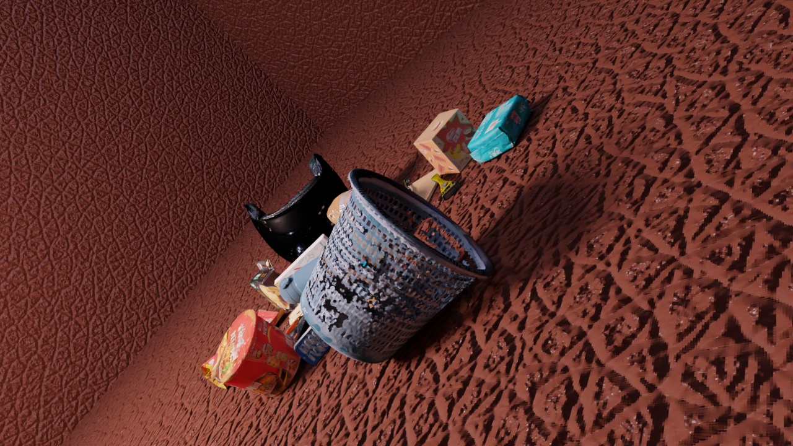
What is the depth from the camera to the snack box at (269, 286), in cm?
132.6
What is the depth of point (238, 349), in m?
1.27
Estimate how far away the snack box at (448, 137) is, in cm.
116.9
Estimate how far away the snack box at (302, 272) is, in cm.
125.9
